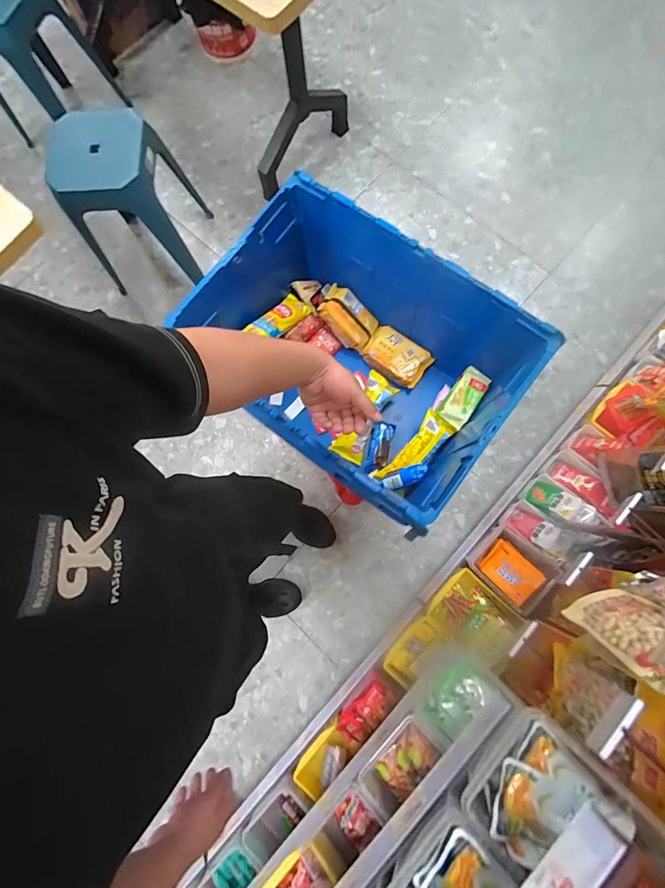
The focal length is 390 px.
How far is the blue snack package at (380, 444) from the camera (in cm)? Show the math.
Opposite edges: (382, 421), (369, 473)
Real size ≈ 12.6 cm
Apparent size = √((382 - 369)² + (473 - 421)²) = 54 px
Depth = focal length · real size / apparent size = 390 · 12.6 / 54 = 91.0 cm
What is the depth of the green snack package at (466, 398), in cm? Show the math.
Opposite edges: (482, 373), (446, 423)
Real size ≈ 13.4 cm
Apparent size = √((482 - 446)² + (423 - 373)²) = 62 px
Depth = focal length · real size / apparent size = 390 · 13.4 / 62 = 84.3 cm
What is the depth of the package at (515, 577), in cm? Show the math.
Opposite edges: (486, 550), (534, 594)
Real size ≈ 17.8 cm
Apparent size = √((534 - 486)² + (594 - 550)²) = 65 px
Depth = focal length · real size / apparent size = 390 · 17.8 / 65 = 106.8 cm
